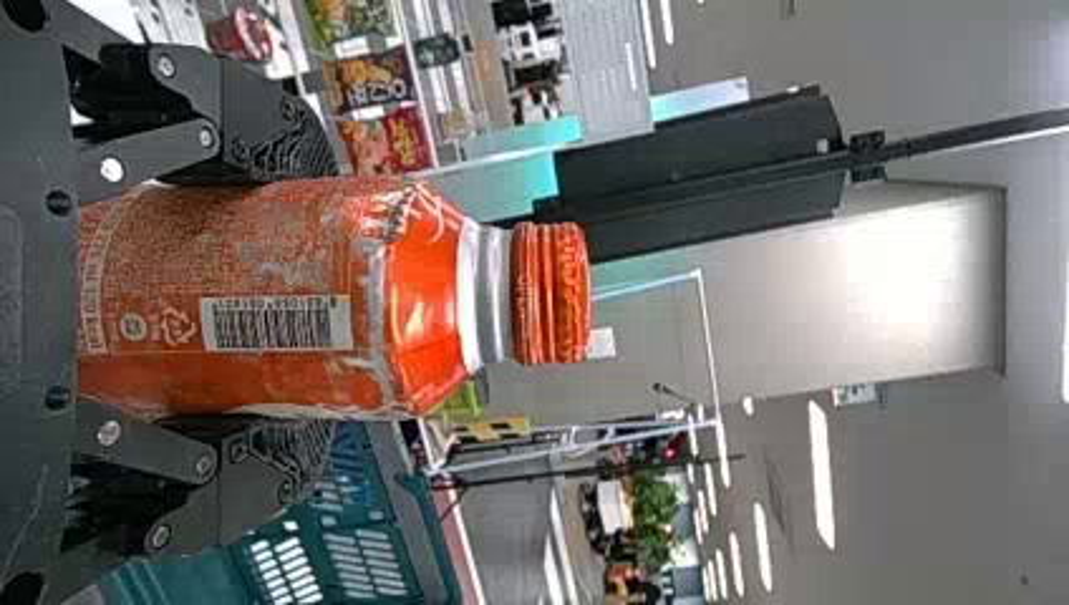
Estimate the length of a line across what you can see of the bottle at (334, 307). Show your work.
True span ≈ 5.8 cm
Endpoints: (334, 180), (334, 409)
Span in pixels = 409 - 180 = 229 px
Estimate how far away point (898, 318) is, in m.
2.11
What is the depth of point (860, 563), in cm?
351.4
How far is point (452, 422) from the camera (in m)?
2.38
